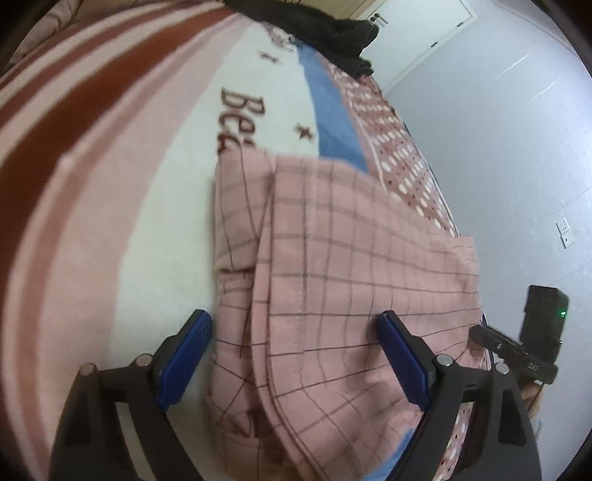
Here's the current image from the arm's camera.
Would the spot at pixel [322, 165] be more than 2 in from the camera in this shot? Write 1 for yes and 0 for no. 1
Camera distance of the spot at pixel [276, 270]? Maybe 0.093 m.
